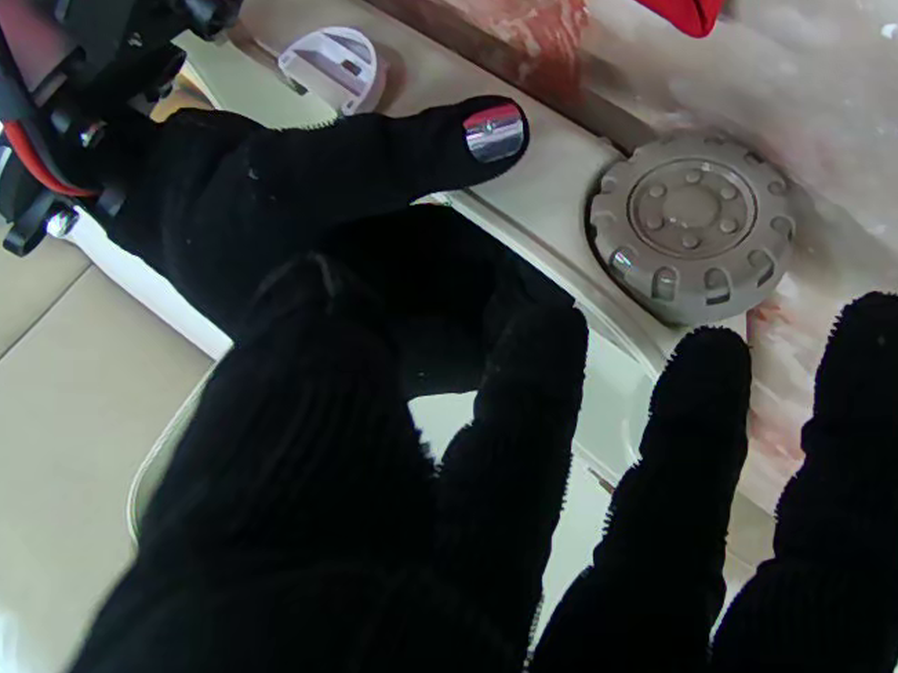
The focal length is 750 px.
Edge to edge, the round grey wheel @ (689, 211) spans 53mm.
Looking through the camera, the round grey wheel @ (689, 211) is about 205mm away.
